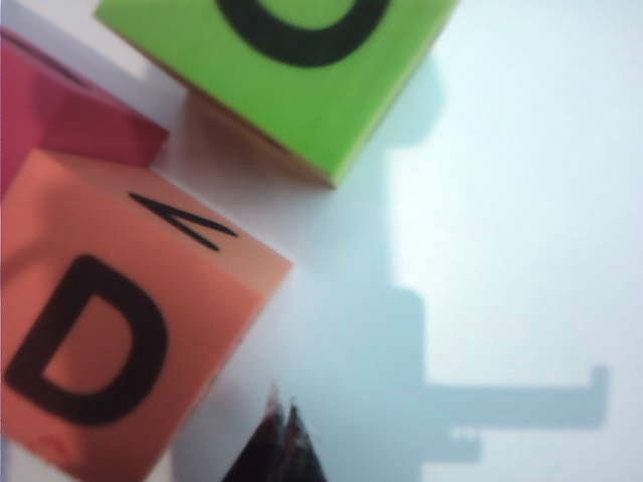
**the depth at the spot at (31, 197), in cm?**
8.4 cm

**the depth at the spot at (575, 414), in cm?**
13.8 cm

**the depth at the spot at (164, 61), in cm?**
8.2 cm

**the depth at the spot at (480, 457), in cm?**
14.0 cm

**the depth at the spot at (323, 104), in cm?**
8.2 cm

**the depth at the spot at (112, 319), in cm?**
8.5 cm

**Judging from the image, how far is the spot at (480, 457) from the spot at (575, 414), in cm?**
3.1 cm

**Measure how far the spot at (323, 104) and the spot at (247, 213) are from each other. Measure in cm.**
6.0 cm

